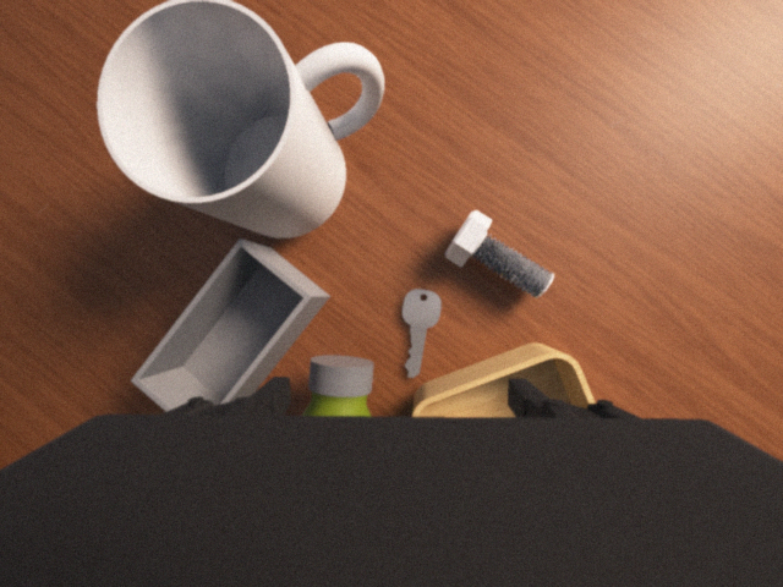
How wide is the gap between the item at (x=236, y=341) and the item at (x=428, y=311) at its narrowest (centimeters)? about 4.1 cm
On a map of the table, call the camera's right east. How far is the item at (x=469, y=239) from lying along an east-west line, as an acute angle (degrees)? about 33°
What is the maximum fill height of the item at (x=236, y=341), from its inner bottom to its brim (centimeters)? about 3.6 cm
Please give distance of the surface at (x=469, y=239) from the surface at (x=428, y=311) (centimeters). about 4.6 cm
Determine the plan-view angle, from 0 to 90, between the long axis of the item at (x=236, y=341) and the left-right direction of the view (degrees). about 51°
